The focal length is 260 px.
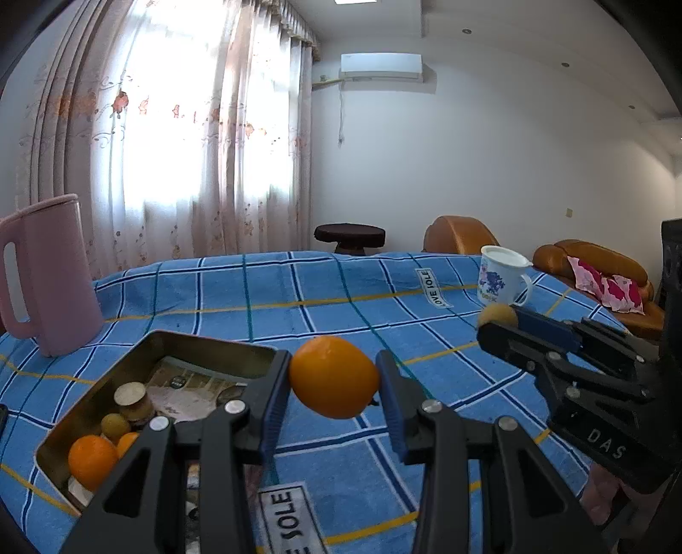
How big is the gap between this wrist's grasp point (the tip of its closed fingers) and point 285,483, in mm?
102

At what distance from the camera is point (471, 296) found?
45.2cm

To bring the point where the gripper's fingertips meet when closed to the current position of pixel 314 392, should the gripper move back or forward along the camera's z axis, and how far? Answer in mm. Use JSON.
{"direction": "back", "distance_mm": 33}

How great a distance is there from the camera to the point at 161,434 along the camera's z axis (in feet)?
0.191

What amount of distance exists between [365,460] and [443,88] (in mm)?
2898

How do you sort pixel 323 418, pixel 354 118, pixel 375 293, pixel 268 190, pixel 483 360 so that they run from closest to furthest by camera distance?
pixel 323 418 → pixel 483 360 → pixel 375 293 → pixel 268 190 → pixel 354 118

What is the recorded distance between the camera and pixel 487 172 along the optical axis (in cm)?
203.1

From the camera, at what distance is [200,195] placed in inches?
46.86

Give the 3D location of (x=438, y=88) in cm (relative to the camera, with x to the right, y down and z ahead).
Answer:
(103.3, -200.6, 182.7)

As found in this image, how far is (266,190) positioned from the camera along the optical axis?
182.4 centimetres

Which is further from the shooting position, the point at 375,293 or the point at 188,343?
the point at 375,293

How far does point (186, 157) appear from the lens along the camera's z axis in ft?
3.355

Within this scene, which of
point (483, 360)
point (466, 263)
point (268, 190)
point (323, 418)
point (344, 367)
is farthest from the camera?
point (268, 190)

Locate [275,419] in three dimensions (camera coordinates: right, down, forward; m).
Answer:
(-0.020, 0.044, 0.080)

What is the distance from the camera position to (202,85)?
90.3 cm

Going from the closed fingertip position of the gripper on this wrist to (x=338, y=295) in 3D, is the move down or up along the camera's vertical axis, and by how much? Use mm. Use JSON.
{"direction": "up", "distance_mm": 29}

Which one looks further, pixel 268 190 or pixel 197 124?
pixel 268 190

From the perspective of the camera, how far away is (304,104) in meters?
1.972

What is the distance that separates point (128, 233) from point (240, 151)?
2.930 feet

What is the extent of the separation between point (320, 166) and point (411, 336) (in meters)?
2.470

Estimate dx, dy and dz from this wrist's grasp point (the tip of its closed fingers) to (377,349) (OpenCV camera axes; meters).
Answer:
(0.052, 0.033, 0.166)

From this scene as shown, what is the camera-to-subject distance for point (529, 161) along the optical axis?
1848mm

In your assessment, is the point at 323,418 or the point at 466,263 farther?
the point at 466,263

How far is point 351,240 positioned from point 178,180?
1.382 m

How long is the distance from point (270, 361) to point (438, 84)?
9.380ft

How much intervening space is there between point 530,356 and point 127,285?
20.22 inches

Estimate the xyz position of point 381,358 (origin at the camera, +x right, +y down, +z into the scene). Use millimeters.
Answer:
(21, 29, 110)
